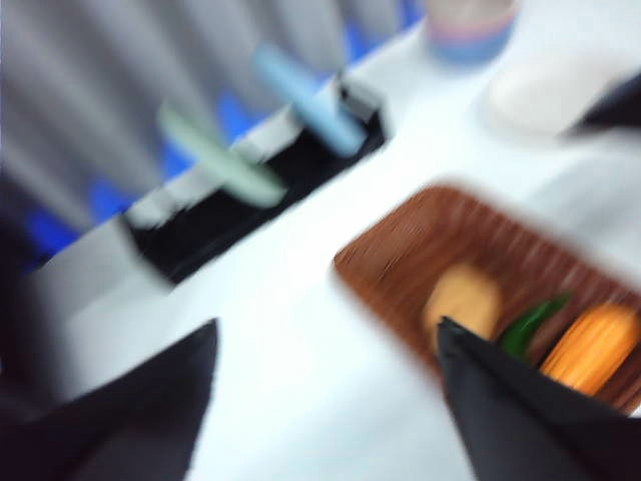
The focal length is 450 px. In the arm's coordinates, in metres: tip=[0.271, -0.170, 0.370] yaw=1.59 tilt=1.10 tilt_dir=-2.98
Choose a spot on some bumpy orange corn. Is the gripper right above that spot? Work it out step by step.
Bumpy orange corn: pixel (593, 347)
Going straight down, the gripper lands: below the picture
Error right in the picture ≈ 0.149 m
Error up in the picture ≈ 0.117 m
Picture right, in the arm's axes = (cos(yaw), sin(yaw)) = (cos(1.59), sin(1.59)) = (-0.019, 1.000)
Picture up, in the arm's axes = (-sin(yaw), cos(yaw)) = (-1.000, -0.019)
Move = error right · picture right + error up · picture up = 0.149 · (-0.019, 1.000) + 0.117 · (-1.000, -0.019) = (-0.120, 0.147) m
Goal = tip + move = (0.271, -0.170) + (-0.120, 0.147) = (0.151, -0.023) m
Distance to move = √((-0.120)² + 0.147²) = 0.190 m
Lined up (within 0.02 m)? 0.190 ≥ 0.02, so no
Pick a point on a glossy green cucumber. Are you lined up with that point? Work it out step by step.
Glossy green cucumber: pixel (531, 323)
Going straight down, the gripper lands: below the picture
Error right in the picture ≈ 0.113 m
Error up in the picture ≈ 0.160 m
Picture right, in the arm's axes = (cos(yaw), sin(yaw)) = (cos(1.59), sin(1.59)) = (-0.019, 1.000)
Picture up, in the arm's axes = (-sin(yaw), cos(yaw)) = (-1.000, -0.019)
Move = error right · picture right + error up · picture up = 0.113 · (-0.019, 1.000) + 0.160 · (-1.000, -0.019) = (-0.162, 0.110) m
Goal = tip + move = (0.271, -0.170) + (-0.162, 0.110) = (0.109, -0.060) m
Distance to move = √((-0.162)² + 0.110²) = 0.196 m
Lined up (within 0.02 m)? 0.196 ≥ 0.02, so no
